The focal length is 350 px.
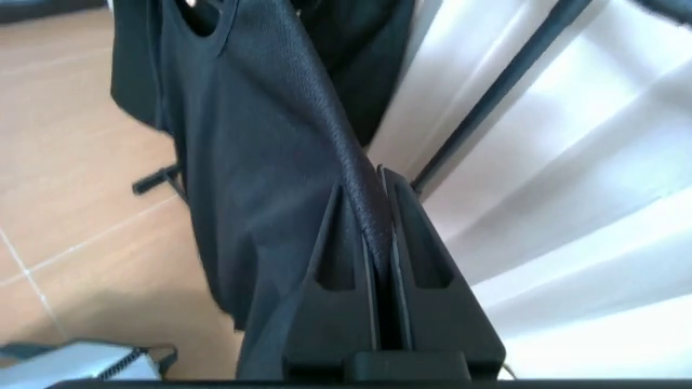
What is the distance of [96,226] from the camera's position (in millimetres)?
1089

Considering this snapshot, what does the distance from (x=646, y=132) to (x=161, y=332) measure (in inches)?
46.78

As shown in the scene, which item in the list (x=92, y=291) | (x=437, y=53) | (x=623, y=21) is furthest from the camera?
(x=92, y=291)

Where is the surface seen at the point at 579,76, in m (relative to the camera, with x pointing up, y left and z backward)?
(0.173, -0.342, -0.497)

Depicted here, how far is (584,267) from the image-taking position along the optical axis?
0.61 metres

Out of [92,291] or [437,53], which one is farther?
[92,291]

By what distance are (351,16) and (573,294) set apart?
66.0 centimetres

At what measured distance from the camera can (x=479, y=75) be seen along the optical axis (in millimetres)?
631

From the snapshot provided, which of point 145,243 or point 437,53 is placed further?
point 145,243

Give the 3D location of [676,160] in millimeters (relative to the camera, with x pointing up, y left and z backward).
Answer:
(46, -434, -445)

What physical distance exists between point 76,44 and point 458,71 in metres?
1.60

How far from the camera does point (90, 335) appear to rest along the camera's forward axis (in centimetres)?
93.3

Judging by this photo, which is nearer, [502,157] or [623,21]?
[623,21]

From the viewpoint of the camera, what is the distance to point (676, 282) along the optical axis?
1.689 feet

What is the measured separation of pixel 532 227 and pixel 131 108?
31.58 inches

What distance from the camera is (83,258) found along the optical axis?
3.365 feet

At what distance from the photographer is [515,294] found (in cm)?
77.9

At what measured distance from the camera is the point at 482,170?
0.71 metres

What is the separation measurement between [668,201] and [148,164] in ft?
4.64

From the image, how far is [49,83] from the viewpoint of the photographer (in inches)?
50.99

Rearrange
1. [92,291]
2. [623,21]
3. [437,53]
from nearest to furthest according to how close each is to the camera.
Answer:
[623,21]
[437,53]
[92,291]

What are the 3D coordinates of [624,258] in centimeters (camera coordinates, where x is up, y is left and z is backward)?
(-10.2, -45.5, -55.4)

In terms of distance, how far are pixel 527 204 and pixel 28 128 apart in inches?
60.99
